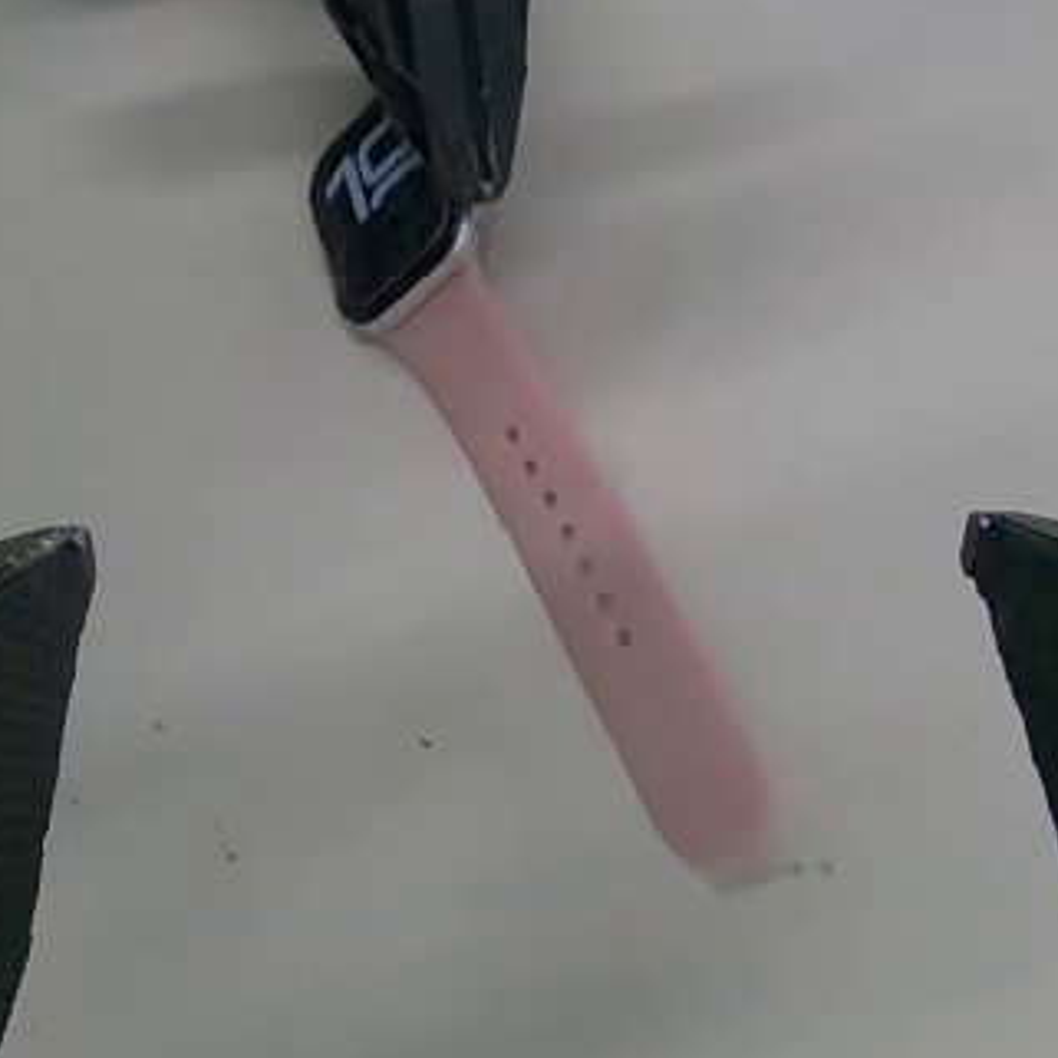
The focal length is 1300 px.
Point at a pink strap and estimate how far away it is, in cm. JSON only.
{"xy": [644, 667], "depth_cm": 20.8}
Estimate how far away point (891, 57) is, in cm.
26.9
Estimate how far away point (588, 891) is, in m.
0.191
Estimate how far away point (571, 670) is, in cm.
20.7
